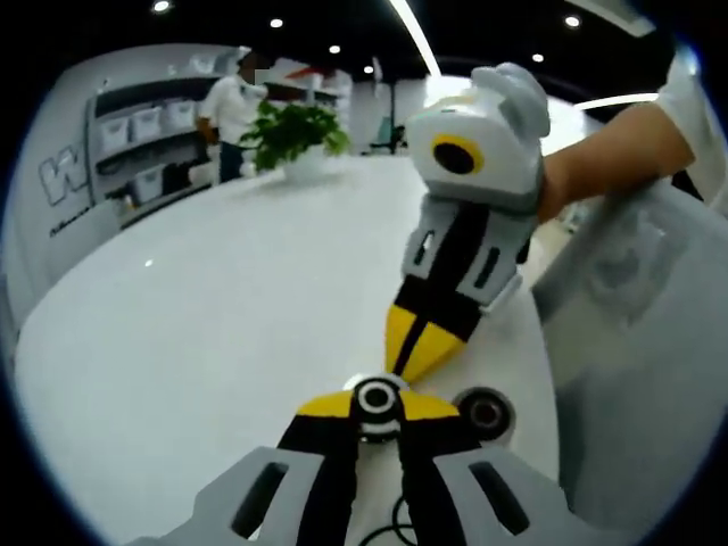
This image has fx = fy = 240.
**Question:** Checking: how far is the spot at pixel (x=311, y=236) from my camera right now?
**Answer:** 357 millimetres

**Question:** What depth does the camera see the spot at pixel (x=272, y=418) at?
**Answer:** 125 millimetres

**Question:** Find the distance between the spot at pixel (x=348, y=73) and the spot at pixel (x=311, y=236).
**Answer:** 4736 millimetres

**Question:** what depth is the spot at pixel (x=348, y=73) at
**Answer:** 3234 millimetres

